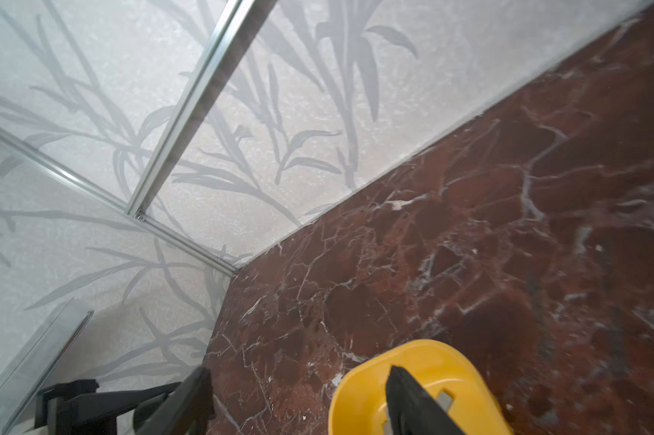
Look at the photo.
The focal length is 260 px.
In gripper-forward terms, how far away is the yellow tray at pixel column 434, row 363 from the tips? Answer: 0.114 m
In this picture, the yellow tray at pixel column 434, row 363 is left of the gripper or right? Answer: right
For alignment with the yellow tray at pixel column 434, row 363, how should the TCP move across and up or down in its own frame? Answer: right: 0.143 m, down: 0.143 m
